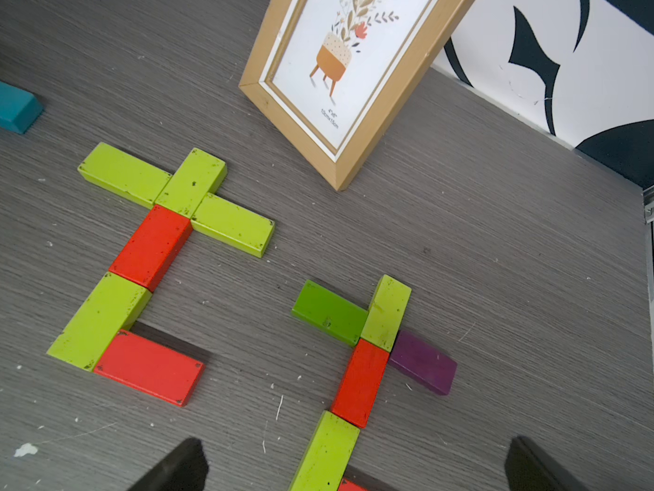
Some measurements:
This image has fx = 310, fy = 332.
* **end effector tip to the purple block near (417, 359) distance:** 18.0 centimeters
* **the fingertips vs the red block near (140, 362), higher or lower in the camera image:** lower
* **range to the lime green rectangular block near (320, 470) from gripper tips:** 15.2 centimeters
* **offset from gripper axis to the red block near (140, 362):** 15.3 centimeters to the left, 5.9 centimeters down
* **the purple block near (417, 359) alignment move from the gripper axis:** 4.5 centimeters to the right, 9.3 centimeters down
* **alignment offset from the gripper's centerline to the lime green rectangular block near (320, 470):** 3.1 centimeters to the left, 12.7 centimeters down
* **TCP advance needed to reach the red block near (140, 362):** 10.2 centimeters
